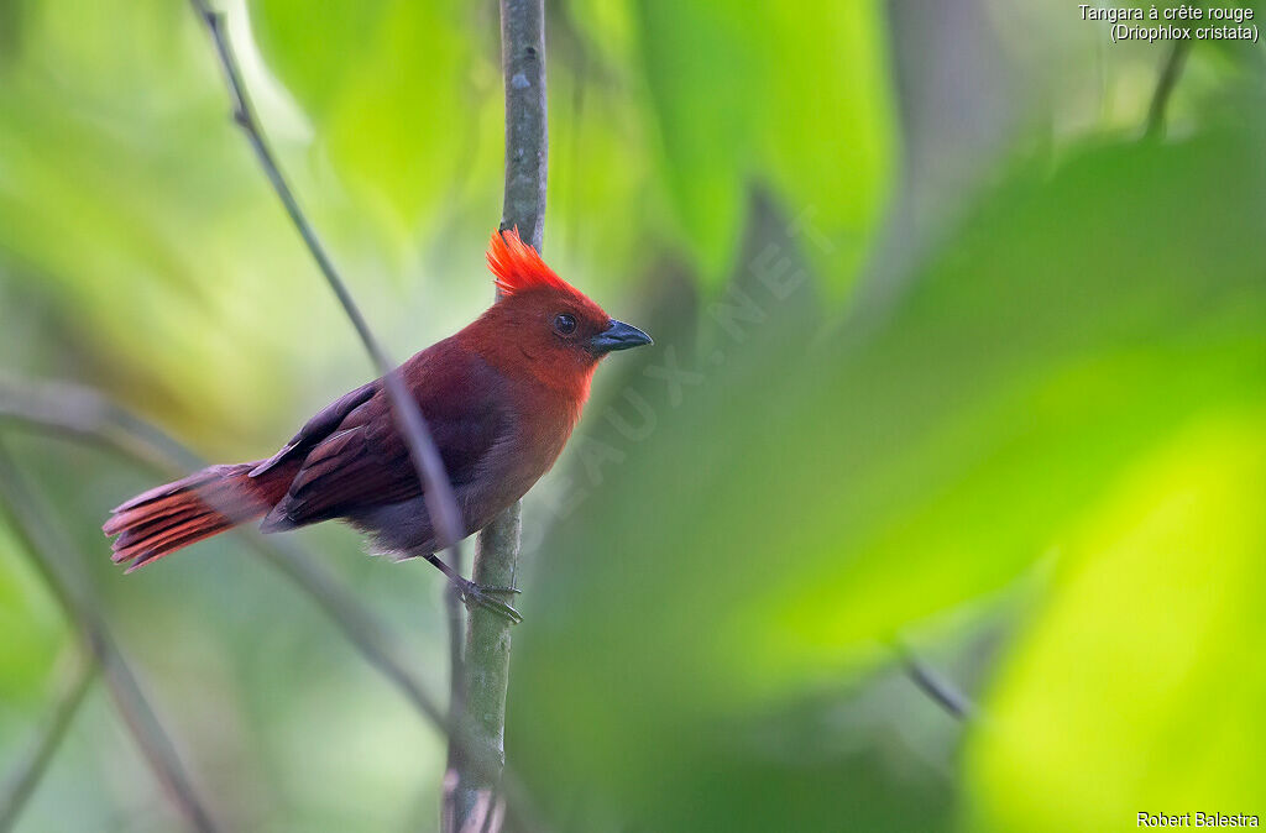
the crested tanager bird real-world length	5.9 inches
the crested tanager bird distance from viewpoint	18.5 inches
